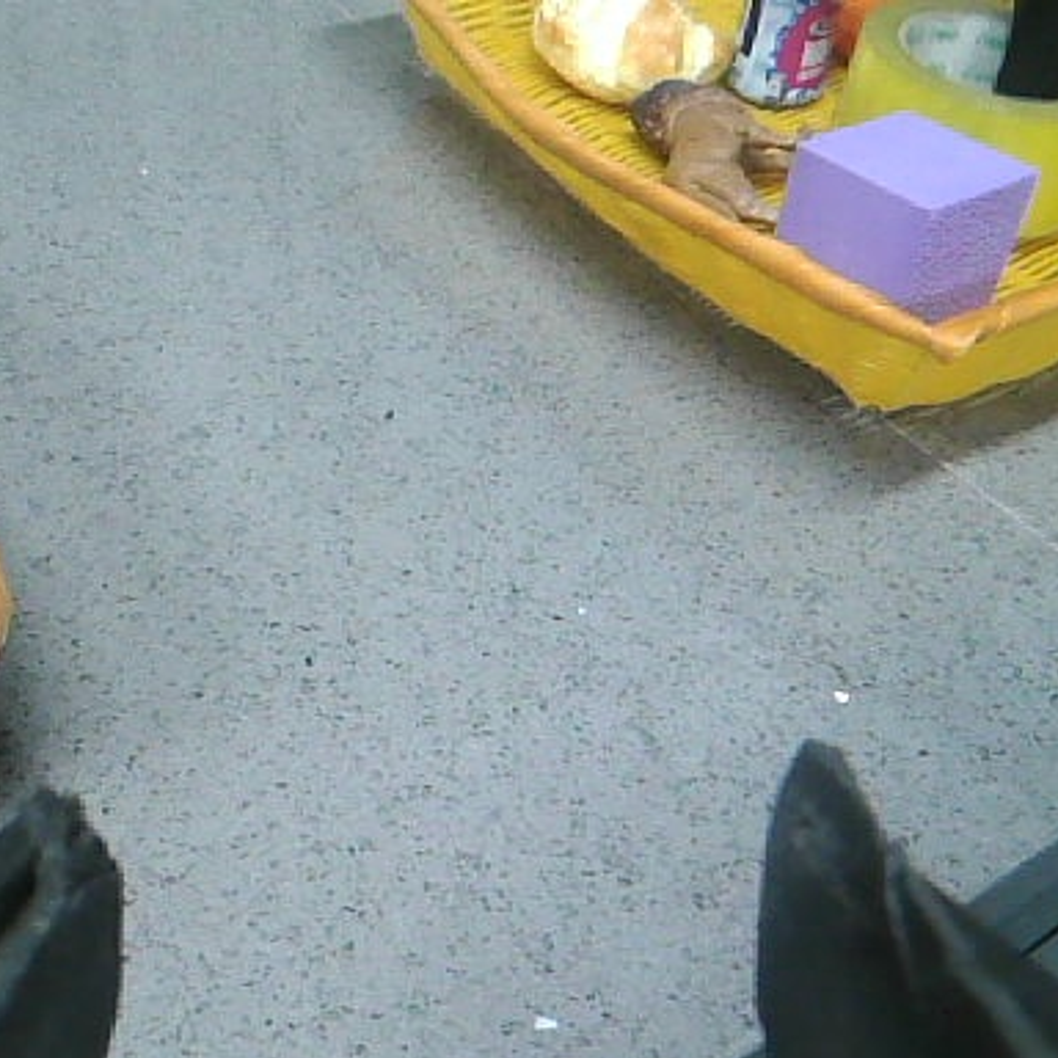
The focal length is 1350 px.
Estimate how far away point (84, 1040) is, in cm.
10.2
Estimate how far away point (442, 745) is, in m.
0.374
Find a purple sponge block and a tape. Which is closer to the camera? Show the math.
Purple sponge block: pixel (913, 208), depth ~ 44.0 cm
Tape: pixel (929, 53), depth ~ 56.5 cm
Comparison: 44.0 < 56.5
Closer: purple sponge block
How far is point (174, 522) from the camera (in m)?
0.430
